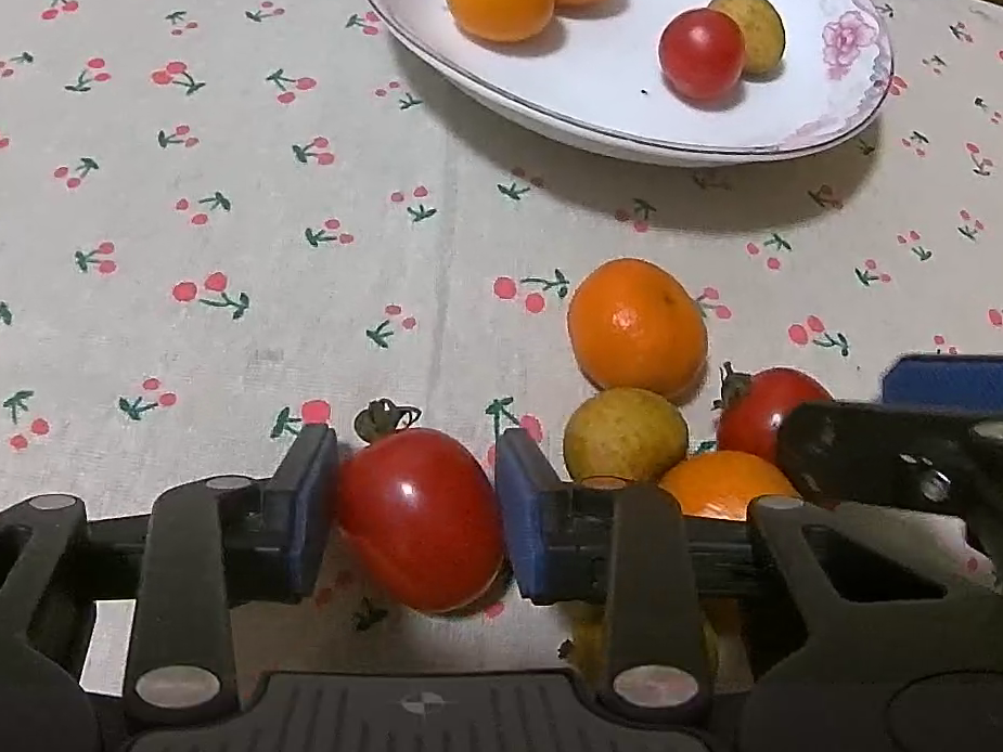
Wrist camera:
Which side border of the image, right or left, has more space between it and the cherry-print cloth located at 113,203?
right
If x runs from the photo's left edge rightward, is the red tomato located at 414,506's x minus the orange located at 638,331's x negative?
yes
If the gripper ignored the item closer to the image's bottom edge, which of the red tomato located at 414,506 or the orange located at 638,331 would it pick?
the orange
